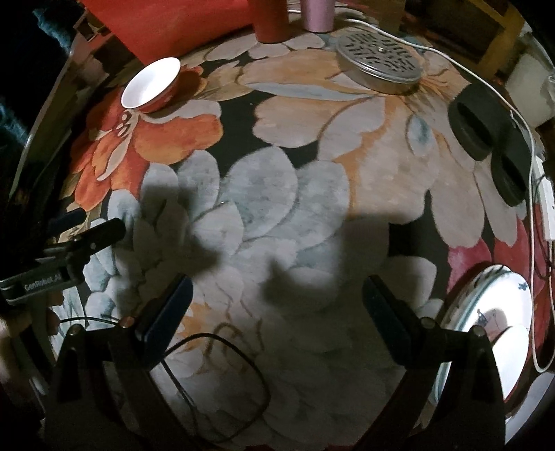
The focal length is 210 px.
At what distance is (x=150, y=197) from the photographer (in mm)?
240

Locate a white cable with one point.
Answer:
(521, 118)

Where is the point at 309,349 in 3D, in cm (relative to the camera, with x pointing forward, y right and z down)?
(18.6, 3.7, 13.0)

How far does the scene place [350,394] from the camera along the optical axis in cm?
16.8

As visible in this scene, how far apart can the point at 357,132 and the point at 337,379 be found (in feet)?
0.92

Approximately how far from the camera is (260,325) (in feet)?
0.65

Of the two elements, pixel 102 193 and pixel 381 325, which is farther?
pixel 102 193

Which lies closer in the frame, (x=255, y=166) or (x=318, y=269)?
(x=318, y=269)

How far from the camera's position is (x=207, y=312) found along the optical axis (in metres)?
0.21

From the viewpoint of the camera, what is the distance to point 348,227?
0.21 meters

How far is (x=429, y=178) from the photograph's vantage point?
20.4 cm

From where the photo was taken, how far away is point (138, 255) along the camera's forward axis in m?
0.23

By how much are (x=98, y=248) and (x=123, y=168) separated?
0.640ft

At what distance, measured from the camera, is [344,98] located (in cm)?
23.7

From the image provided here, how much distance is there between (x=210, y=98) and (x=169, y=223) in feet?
0.60

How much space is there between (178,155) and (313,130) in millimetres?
171

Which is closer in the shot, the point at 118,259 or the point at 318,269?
the point at 318,269

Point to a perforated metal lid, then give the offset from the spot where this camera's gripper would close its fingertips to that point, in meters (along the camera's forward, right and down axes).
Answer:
(380, 65), offset (0.072, 0.141, -0.244)

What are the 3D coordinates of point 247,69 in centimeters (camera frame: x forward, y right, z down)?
(26.6, -4.0, -23.4)

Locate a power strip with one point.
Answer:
(546, 208)
